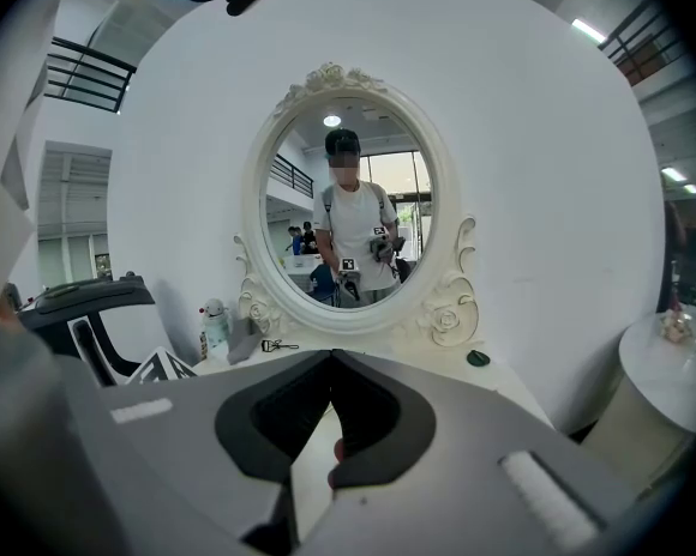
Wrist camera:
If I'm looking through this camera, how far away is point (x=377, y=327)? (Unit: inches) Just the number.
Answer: 17.0
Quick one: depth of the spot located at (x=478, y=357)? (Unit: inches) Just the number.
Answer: 14.4
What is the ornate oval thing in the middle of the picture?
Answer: It is a mirror with a decorative carved frame.
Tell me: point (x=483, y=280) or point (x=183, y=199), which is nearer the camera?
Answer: point (x=483, y=280)
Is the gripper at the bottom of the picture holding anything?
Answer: No, its dark jaws don't appear to be holding anything.
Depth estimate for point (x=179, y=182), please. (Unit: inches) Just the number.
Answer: 18.8
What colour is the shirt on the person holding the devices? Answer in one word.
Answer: White
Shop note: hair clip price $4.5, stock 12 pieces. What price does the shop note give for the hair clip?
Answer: $4.5
